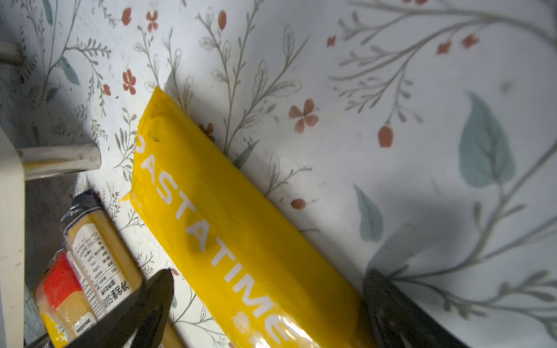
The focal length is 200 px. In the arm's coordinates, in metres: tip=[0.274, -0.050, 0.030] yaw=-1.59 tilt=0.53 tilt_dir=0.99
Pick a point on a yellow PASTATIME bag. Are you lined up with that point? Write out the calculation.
Yellow PASTATIME bag: at (241, 241)
Going straight down, the gripper lands at: (266, 280)
Offset right in the image ~ -0.011 m
Offset up in the image ~ 0.018 m
Image right, in the arm's axes = (cos(yaw), sin(yaw)) = (cos(-1.59), sin(-1.59)) = (-0.019, -1.000)
Image up, in the arm's axes = (-sin(yaw), cos(yaw)) = (1.000, -0.019)
Move = offset right * image right + offset up * image up = -0.011 * (-0.019, -1.000) + 0.018 * (1.000, -0.019) = (0.018, 0.011) m
New position = tip + move = (0.274, -0.050) + (0.018, 0.011) = (0.292, -0.039) m
Distance to move = sqrt(0.018**2 + 0.011**2) = 0.021 m
Lined up (within 0.02 m)? 0.021 >= 0.02, so no
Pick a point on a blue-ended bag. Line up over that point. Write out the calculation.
Blue-ended bag: at (90, 241)
Going straight down, the gripper lands at: (266, 280)
Offset right in the image ~ -0.185 m
Offset up in the image ~ -0.029 m, after correcting for the viewing angle (in raw pixels, the point is above the landing spot)
Image right, in the arm's axes = (cos(yaw), sin(yaw)) = (cos(-1.59), sin(-1.59)) = (-0.019, -1.000)
Image up, in the arm's axes = (-sin(yaw), cos(yaw)) = (1.000, -0.019)
Move = offset right * image right + offset up * image up = -0.185 * (-0.019, -1.000) + (-0.029) * (1.000, -0.019) = (-0.025, 0.186) m
New position = tip + move = (0.274, -0.050) + (-0.025, 0.186) = (0.249, 0.136) m
Distance to move = sqrt((-0.025)**2 + 0.186**2) = 0.188 m
Lined up before moving (within 0.02 m)? 0.188 >= 0.02, so no
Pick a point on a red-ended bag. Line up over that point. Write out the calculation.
Red-ended bag: at (57, 286)
Going straight down, the gripper lands at: (266, 280)
Offset right in the image ~ -0.277 m
Offset up in the image ~ -0.103 m
Image right, in the arm's axes = (cos(yaw), sin(yaw)) = (cos(-1.59), sin(-1.59)) = (-0.019, -1.000)
Image up, in the arm's axes = (-sin(yaw), cos(yaw)) = (1.000, -0.019)
Move = offset right * image right + offset up * image up = -0.277 * (-0.019, -1.000) + (-0.103) * (1.000, -0.019) = (-0.098, 0.279) m
New position = tip + move = (0.274, -0.050) + (-0.098, 0.279) = (0.176, 0.229) m
Distance to move = sqrt((-0.098)**2 + 0.279**2) = 0.296 m
Lined up before moving (within 0.02 m)? 0.296 >= 0.02, so no
